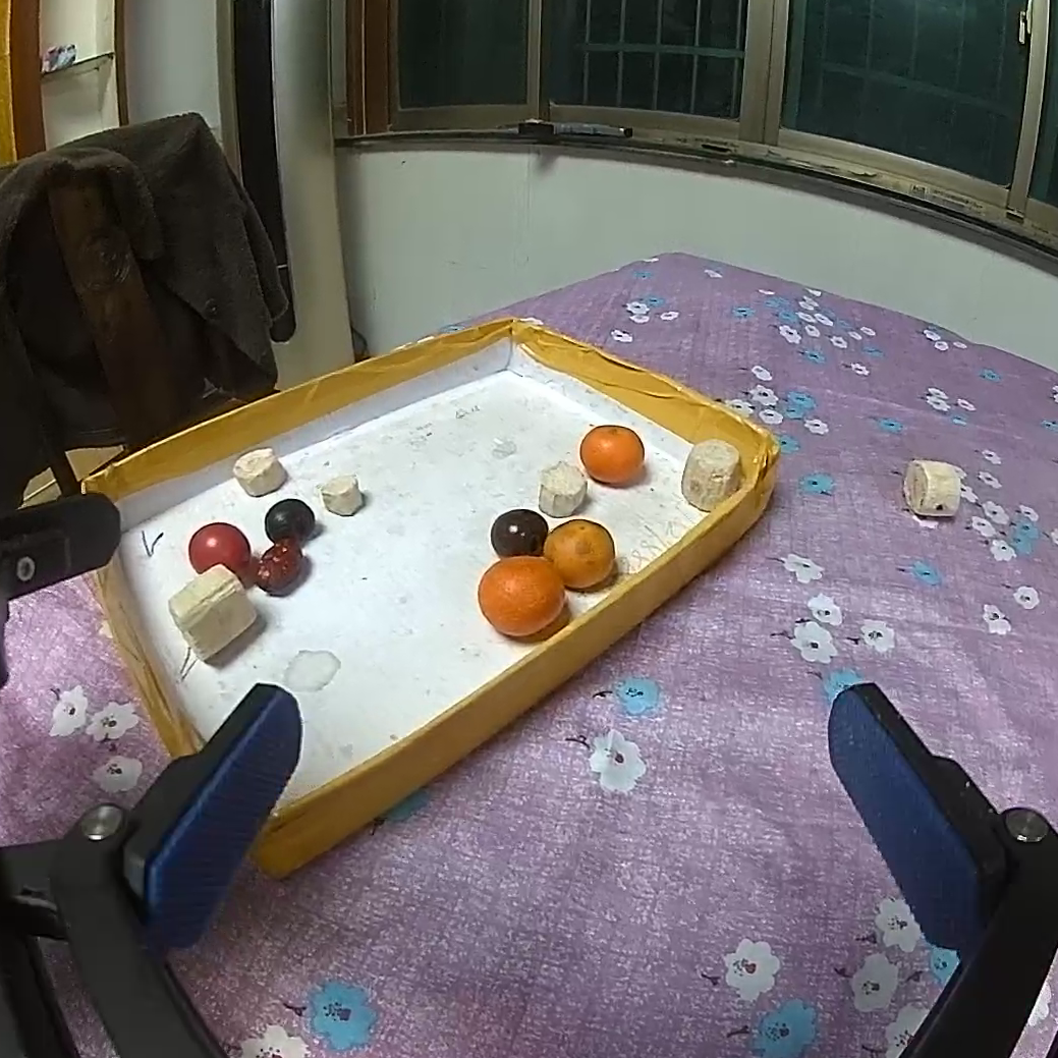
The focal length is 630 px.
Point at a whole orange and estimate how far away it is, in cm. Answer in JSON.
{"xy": [520, 593], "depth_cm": 24.1}
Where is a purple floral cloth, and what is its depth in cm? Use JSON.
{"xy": [639, 933], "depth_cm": 16.0}
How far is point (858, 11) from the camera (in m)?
0.941
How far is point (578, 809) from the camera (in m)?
0.196
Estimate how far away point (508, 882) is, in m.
0.173
